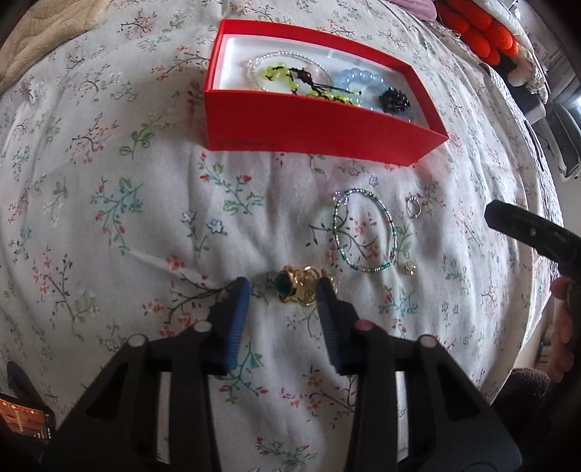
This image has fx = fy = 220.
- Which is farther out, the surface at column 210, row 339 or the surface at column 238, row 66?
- The surface at column 238, row 66.
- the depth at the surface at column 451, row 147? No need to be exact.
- 20 centimetres.
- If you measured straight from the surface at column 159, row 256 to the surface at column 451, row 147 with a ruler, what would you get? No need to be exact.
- 32 centimetres.
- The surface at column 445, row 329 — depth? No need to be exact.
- 14 centimetres.
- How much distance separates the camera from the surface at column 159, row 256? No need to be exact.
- 12 centimetres.
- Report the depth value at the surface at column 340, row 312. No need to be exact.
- 9 centimetres.
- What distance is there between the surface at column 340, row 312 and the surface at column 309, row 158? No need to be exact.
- 11 centimetres.
